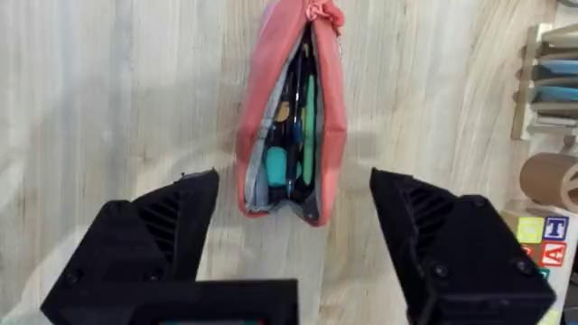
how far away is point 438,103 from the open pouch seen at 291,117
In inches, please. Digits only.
6.8

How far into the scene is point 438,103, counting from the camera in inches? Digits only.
14.7

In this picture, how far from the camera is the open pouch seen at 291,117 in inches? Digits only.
13.0

